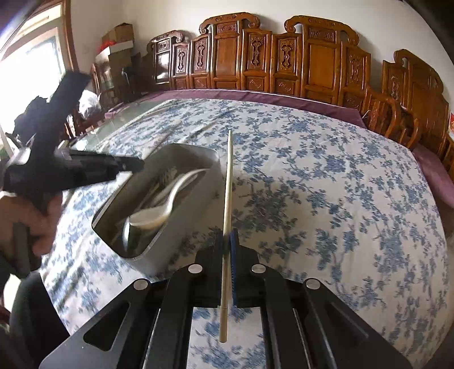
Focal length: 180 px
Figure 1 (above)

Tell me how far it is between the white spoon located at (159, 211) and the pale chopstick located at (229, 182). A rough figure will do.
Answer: about 12 cm
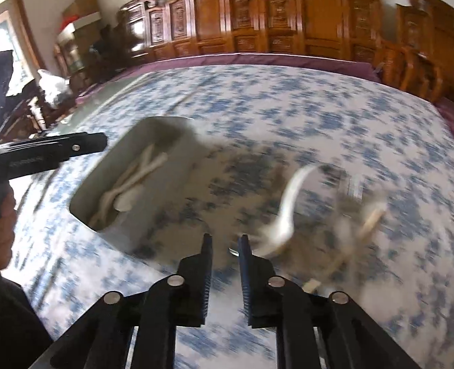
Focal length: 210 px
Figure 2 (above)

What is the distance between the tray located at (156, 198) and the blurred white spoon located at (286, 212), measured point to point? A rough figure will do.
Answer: about 15 cm
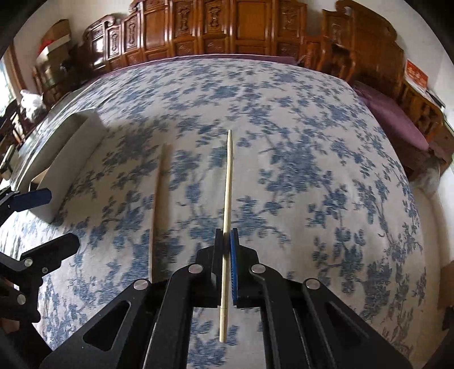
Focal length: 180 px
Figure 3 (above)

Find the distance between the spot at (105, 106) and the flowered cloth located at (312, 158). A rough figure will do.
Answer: about 47 cm
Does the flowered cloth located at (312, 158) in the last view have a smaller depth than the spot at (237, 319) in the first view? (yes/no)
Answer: no
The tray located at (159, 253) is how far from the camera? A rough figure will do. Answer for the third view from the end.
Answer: about 18 cm
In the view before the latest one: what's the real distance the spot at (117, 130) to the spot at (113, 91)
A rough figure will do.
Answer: about 41 cm
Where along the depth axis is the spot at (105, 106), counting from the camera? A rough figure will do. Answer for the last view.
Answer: about 33 cm
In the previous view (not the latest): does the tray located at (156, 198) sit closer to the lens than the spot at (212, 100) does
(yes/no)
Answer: yes
